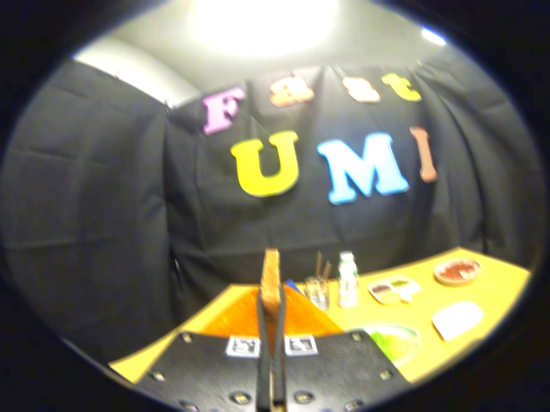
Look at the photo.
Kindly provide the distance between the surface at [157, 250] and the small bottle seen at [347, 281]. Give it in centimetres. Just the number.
85.8
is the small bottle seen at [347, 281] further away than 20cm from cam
yes
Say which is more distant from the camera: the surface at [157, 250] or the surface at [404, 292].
surface at [157, 250]
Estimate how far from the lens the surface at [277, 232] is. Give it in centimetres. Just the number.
76.3
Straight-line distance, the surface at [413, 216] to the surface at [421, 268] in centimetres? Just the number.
25.8
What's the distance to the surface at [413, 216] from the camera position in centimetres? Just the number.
63.9
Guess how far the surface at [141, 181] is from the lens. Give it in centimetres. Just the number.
75.1
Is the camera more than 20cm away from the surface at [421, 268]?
yes
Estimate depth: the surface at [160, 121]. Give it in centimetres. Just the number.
88.2
